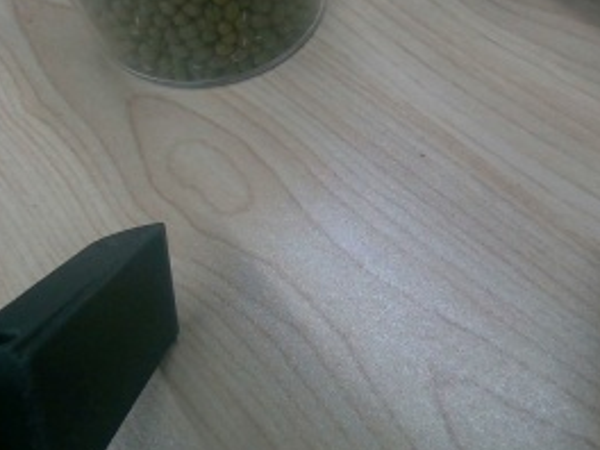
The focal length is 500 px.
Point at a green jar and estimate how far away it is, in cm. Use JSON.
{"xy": [203, 3], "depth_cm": 10.1}
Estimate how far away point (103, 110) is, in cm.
11.7
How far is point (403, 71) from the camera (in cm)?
12.0
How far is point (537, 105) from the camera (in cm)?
11.4
